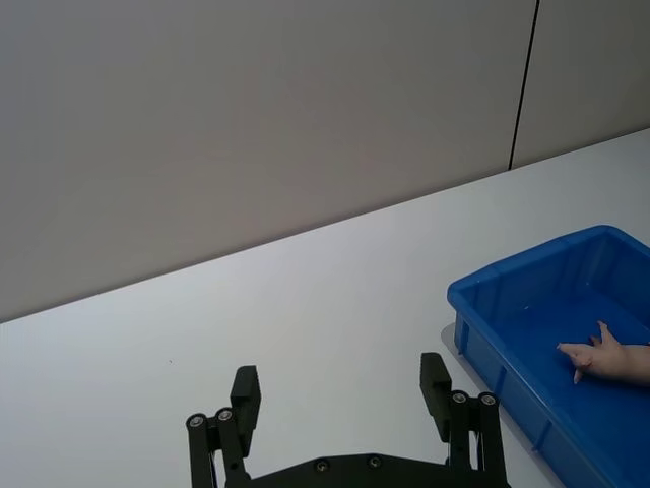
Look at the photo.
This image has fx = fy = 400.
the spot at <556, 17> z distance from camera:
19 inches
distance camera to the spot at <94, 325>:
17 inches
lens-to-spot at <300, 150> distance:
18 inches
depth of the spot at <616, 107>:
23 inches
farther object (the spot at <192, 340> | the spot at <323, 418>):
the spot at <192, 340>
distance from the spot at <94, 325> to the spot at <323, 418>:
10 inches
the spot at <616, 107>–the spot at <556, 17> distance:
8 inches
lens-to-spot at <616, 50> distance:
21 inches
